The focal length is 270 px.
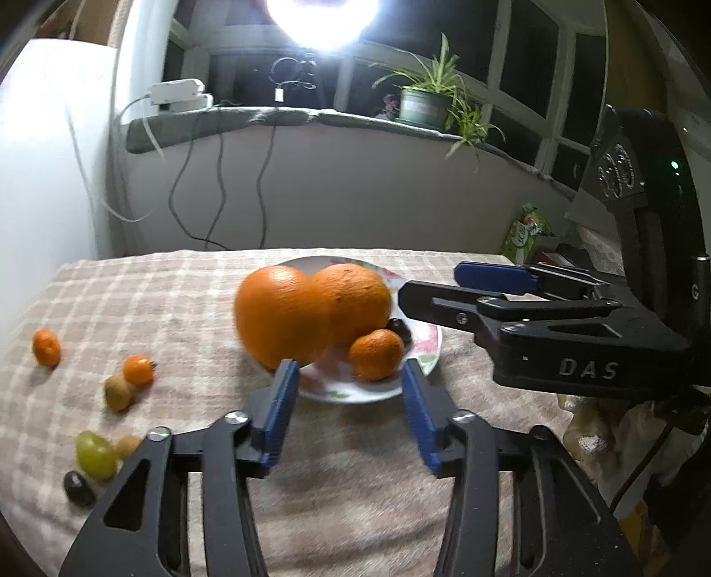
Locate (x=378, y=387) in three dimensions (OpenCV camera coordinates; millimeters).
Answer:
(20, 64, 182)

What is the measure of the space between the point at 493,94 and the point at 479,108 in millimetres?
144

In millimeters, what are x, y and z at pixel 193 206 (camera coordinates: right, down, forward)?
(-341, -193, 502)

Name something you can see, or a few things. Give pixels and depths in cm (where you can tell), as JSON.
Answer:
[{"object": "green grape", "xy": [96, 455]}, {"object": "floral white plate", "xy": [427, 355], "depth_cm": 20.9}, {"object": "dark grape", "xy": [79, 488]}, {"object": "cherry tomato", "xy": [139, 369], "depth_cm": 16.2}, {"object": "kiwi berry", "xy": [118, 393]}, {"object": "small mandarin", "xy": [377, 354], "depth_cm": 18.2}]

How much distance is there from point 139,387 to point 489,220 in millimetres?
945

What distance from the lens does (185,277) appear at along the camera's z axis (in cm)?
28.2

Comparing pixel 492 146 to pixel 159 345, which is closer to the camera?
pixel 159 345

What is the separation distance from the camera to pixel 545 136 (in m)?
1.402

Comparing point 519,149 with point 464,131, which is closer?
point 464,131

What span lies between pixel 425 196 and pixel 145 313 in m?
0.673

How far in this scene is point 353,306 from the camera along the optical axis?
0.202 m

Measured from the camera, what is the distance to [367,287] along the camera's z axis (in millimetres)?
210

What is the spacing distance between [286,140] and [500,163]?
2.013ft

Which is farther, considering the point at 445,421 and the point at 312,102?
the point at 312,102

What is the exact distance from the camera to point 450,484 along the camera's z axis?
146 mm

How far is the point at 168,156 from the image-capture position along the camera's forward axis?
0.423 metres

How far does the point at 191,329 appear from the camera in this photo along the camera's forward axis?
22.4 cm

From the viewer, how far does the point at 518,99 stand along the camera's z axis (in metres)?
1.200
